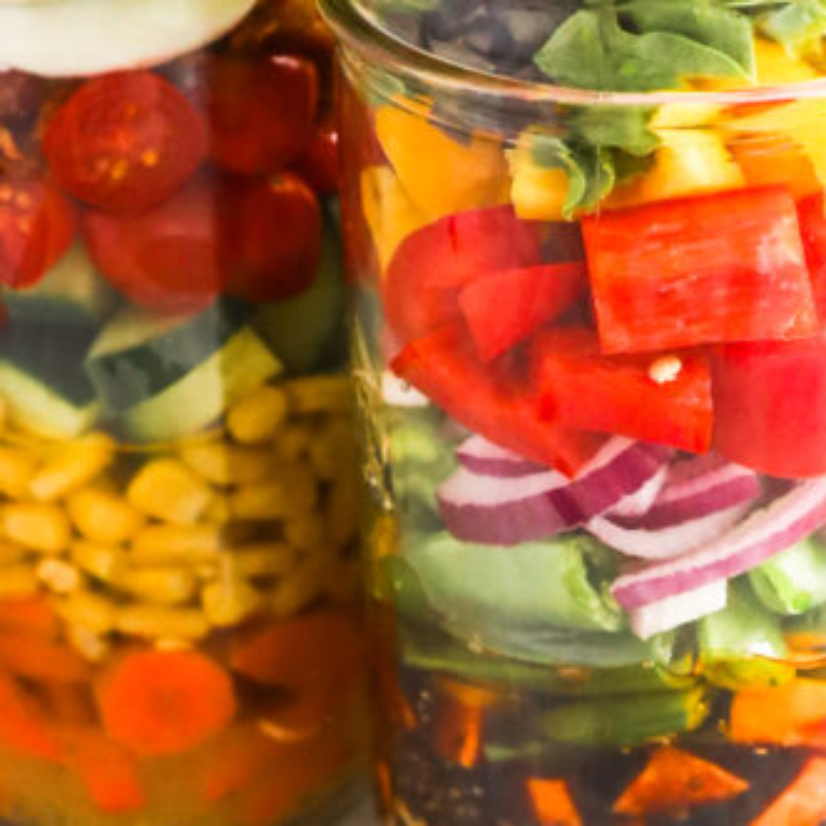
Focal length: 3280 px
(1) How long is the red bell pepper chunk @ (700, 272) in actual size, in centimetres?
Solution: 2.8 centimetres
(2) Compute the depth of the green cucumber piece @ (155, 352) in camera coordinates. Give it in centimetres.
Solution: 49.3 centimetres
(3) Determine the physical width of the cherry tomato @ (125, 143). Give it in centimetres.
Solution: 2.3 centimetres
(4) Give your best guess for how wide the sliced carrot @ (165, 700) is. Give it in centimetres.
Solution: 2.2 centimetres
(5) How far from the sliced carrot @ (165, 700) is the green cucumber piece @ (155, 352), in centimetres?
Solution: 5.9 centimetres
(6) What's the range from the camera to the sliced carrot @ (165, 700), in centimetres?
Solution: 51.4 centimetres
